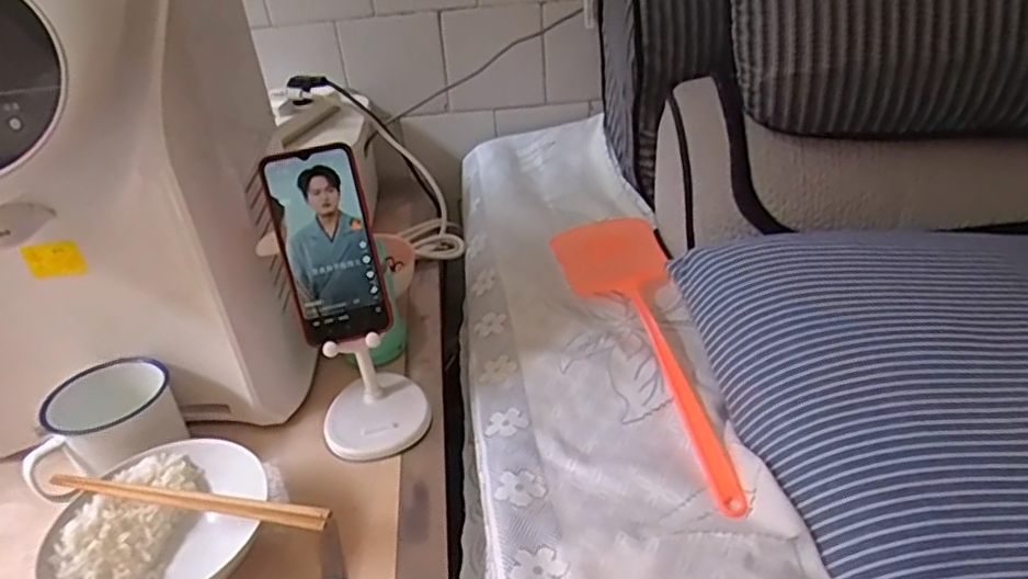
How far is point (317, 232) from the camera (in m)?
0.558
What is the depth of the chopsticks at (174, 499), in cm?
49.7
